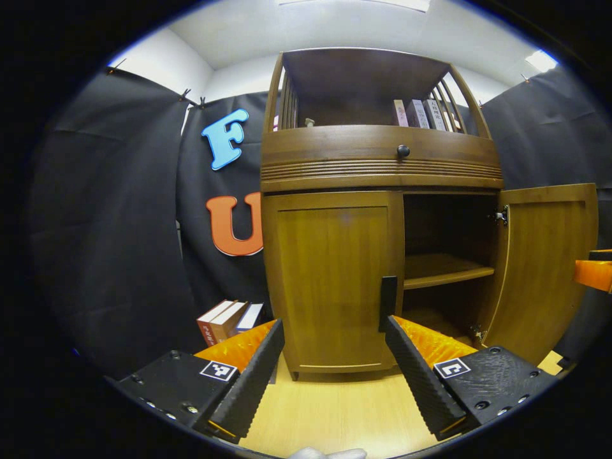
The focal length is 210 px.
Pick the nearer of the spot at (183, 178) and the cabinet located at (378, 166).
cabinet located at (378, 166)
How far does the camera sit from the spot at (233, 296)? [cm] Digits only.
87
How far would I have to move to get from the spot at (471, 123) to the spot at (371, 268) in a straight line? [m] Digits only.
1.23
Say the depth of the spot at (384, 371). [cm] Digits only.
42
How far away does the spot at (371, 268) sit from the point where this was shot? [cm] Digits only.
35
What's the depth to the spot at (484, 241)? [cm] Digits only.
37
